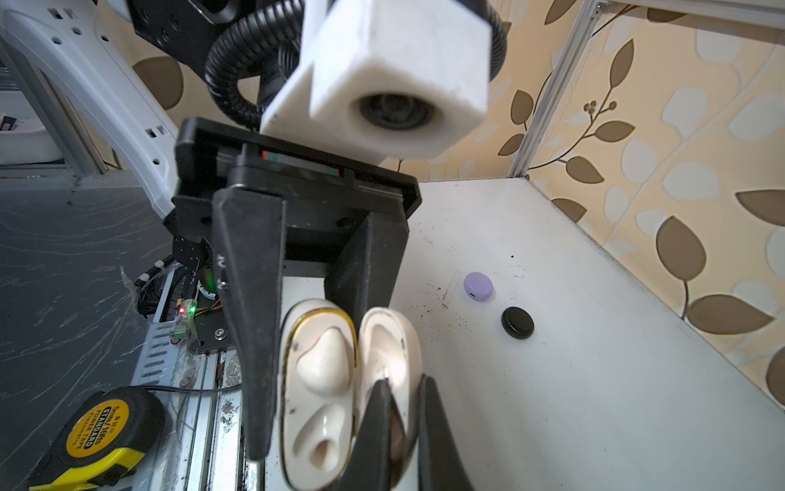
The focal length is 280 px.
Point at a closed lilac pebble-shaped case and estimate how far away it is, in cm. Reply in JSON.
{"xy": [476, 287], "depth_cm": 46.3}
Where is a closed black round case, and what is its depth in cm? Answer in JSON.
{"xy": [516, 322], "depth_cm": 42.3}
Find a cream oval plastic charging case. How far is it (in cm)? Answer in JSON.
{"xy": [293, 408], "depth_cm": 8.7}
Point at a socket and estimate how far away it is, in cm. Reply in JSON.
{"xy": [320, 433], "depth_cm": 9.1}
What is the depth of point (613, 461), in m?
0.327
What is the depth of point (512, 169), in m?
0.880
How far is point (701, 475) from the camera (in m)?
0.332
